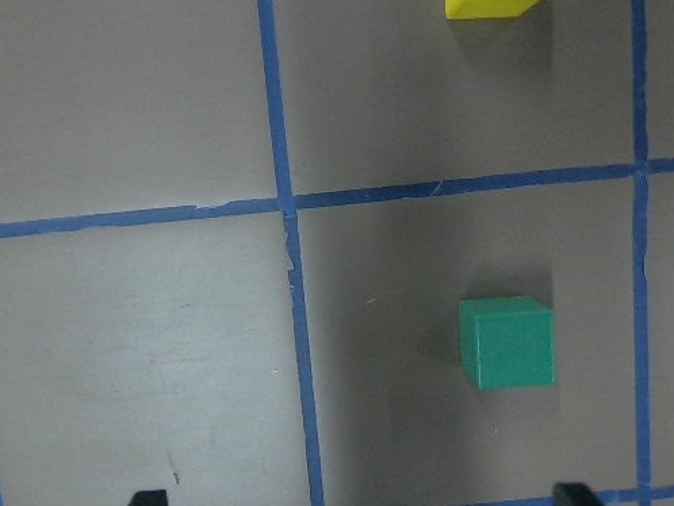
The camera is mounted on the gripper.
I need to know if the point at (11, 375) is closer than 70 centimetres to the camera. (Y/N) Y
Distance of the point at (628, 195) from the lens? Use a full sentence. Measured from the camera, the point at (628, 195) is 44.1 centimetres away.
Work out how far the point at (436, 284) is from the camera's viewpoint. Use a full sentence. The depth at the point at (436, 284) is 44.4 centimetres.
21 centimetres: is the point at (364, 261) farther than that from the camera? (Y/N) Y
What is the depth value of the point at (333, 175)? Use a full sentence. The estimated depth of the point at (333, 175) from the camera is 43.2 centimetres.
